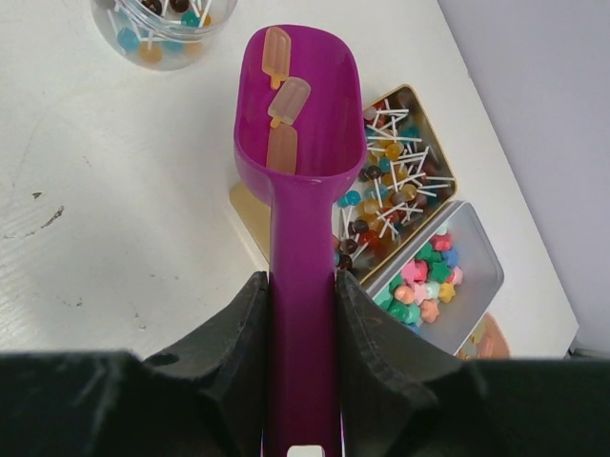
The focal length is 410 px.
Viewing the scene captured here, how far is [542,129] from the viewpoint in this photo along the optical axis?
1.605 ft

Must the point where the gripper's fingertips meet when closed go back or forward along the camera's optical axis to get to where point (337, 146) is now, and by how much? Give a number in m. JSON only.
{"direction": "forward", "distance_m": 0.043}

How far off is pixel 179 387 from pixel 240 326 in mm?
51

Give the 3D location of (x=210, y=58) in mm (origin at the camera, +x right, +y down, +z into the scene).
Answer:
(-75, -134, 324)

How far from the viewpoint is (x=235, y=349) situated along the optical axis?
0.08m

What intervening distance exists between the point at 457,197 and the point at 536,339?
0.752 feet

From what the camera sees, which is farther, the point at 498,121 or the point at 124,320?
the point at 498,121

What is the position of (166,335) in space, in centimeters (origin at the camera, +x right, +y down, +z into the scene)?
(-9.7, 7.5, 28.5)

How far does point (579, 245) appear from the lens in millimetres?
536

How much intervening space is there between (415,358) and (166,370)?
0.04 metres

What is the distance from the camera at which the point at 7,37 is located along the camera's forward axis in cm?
25.2

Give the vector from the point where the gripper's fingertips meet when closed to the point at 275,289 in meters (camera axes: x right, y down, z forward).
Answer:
(-0.009, 0.000, -0.020)

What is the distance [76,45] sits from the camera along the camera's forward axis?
273 millimetres

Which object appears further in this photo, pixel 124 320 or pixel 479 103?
pixel 479 103

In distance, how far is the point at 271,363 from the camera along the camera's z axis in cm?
11.8

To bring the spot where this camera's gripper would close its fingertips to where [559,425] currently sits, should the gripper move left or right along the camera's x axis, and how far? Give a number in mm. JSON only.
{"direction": "right", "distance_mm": 19}

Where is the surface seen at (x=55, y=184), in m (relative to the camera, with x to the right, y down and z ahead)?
(-0.157, -0.028, 0.259)

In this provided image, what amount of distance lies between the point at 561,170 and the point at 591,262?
13.7cm

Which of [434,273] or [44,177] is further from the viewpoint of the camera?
[434,273]

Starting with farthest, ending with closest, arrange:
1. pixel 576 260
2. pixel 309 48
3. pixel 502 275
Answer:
pixel 576 260
pixel 502 275
pixel 309 48

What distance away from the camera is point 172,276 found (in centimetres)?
29.2

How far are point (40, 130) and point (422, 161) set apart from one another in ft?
1.02

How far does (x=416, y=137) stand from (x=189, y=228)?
229 millimetres

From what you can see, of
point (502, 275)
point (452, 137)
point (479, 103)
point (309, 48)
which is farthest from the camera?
point (479, 103)

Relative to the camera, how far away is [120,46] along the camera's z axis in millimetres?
280

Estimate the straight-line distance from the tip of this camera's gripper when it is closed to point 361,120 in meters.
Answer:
0.08

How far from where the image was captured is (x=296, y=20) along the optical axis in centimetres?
37.4
